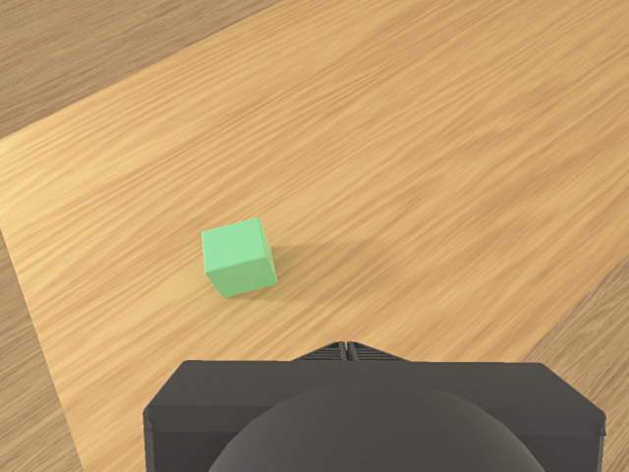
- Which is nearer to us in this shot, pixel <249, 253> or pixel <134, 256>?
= pixel <249, 253>
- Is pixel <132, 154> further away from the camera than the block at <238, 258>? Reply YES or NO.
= YES
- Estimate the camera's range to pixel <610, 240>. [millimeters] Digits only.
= 407
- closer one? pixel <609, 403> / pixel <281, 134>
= pixel <281, 134>
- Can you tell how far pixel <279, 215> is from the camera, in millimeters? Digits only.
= 473
